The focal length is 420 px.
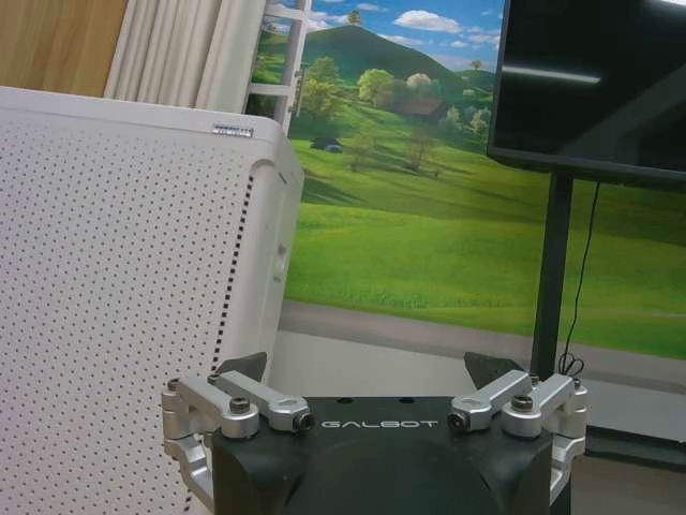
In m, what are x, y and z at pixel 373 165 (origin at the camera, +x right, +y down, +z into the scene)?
(0.083, -0.278, 1.211)

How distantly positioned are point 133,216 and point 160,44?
71.9cm

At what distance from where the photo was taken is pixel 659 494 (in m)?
1.033

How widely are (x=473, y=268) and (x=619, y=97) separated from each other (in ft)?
1.669

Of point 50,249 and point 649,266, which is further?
point 649,266

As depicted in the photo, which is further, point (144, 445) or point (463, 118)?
point (463, 118)

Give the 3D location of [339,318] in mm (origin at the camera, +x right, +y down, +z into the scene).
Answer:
(-14, 152, 1162)

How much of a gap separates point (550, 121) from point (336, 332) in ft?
2.385

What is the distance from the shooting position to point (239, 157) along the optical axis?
69.0cm

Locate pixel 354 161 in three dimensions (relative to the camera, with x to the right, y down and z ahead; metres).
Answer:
(0.028, -0.292, 1.218)

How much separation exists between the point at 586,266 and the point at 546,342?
0.955 ft

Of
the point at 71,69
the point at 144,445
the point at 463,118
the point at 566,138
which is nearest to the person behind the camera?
the point at 144,445

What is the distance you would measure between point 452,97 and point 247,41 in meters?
0.612

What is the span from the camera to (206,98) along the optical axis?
1.121 metres

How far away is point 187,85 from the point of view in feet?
3.709

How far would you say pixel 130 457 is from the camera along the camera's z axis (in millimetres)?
639

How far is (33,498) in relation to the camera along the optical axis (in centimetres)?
64.3

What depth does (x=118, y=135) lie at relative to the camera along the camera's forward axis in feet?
2.337

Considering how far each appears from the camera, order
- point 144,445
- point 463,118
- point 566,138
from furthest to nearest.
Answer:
1. point 463,118
2. point 566,138
3. point 144,445

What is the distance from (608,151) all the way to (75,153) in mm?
1045

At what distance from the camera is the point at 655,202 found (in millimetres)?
1124

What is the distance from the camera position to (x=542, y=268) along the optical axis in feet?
3.316

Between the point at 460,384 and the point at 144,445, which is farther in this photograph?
the point at 460,384
